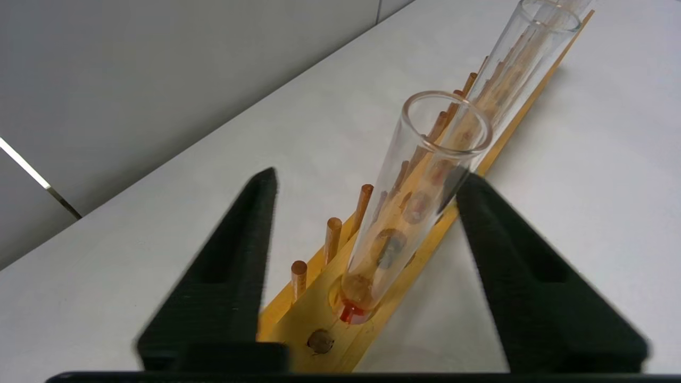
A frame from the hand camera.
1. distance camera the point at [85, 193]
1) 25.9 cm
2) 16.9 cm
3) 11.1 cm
1) 25.9 cm
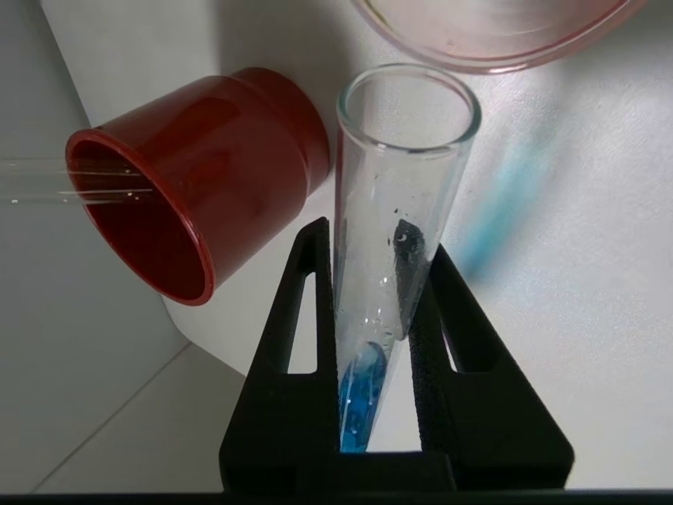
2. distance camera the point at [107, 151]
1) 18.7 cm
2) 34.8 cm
1) 18.7 cm
